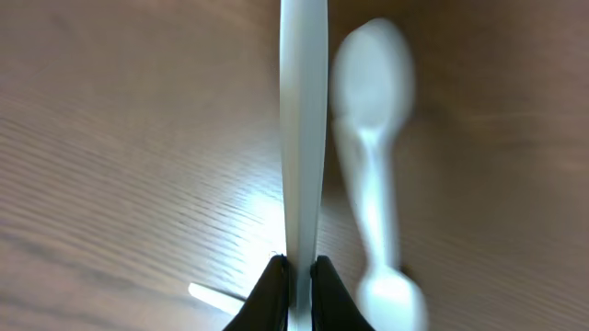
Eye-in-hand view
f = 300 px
In camera coordinates, the surface at <84, 155> has a depth of 19.6 centimetres.
Along the camera's viewing axis, the surface at <428, 140> is 18.4 centimetres out.
The distance separating the surface at <84, 155> and the surface at <520, 69> is roughly 27.7 centimetres.
The camera is separated from the surface at <347, 99> by 17.9 centimetres.
The straight-line distance between the surface at <276, 289> and the surface at <347, 99> is 13.4 centimetres.
Looking through the camera, the surface at <520, 69> is about 17.2 centimetres away.
